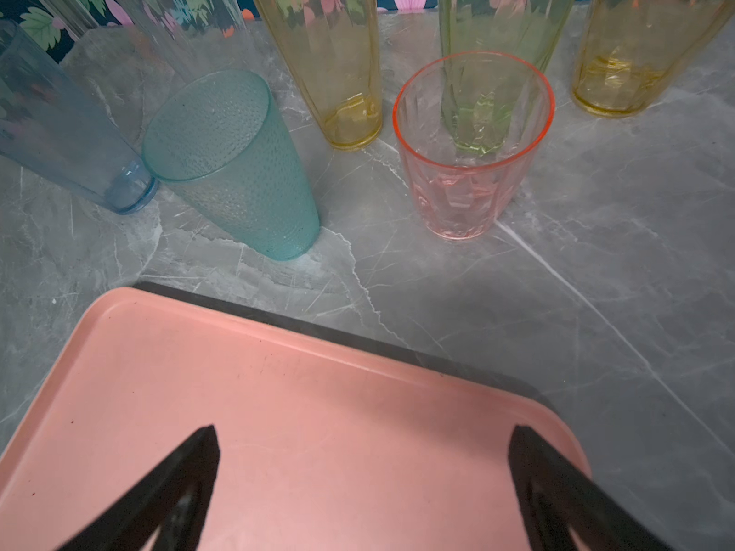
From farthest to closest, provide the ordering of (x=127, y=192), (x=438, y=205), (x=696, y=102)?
(x=127, y=192), (x=696, y=102), (x=438, y=205)

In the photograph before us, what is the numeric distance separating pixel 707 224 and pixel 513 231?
0.119 metres

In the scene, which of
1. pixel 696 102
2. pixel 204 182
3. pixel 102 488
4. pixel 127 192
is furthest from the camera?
pixel 127 192

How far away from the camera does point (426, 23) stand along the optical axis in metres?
0.344

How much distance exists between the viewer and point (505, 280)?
0.727 ft

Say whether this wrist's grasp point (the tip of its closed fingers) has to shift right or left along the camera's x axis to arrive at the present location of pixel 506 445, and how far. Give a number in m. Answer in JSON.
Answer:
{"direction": "right", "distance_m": 0.083}

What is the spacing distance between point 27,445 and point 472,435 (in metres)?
0.331

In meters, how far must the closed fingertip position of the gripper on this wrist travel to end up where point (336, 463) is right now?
0.120

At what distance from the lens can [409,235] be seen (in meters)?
0.249

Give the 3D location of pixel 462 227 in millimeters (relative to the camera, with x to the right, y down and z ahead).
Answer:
(65, -31, 214)

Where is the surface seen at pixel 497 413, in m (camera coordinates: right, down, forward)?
(0.077, 0.077, 0.190)

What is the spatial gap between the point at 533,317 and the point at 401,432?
0.363 feet

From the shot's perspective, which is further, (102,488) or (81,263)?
(81,263)

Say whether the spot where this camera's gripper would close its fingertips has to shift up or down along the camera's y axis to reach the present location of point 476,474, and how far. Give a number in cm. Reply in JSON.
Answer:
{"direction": "down", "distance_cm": 5.8}

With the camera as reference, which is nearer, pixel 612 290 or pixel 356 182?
pixel 612 290

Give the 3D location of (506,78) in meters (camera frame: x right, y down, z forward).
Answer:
(0.083, -0.110, 0.184)

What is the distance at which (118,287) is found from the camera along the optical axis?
287 millimetres

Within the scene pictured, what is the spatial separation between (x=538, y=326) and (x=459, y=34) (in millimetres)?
178

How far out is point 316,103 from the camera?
0.248 meters

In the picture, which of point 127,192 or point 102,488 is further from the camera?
point 127,192

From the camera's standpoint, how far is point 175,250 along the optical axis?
0.954ft

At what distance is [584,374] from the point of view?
0.192 m

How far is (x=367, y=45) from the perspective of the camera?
8.62 inches

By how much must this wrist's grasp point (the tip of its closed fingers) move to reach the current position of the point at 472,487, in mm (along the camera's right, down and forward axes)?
(62, 64, 84)

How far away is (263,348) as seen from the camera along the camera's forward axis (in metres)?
0.233

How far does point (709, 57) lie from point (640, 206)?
0.159 meters

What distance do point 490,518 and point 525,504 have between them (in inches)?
4.28
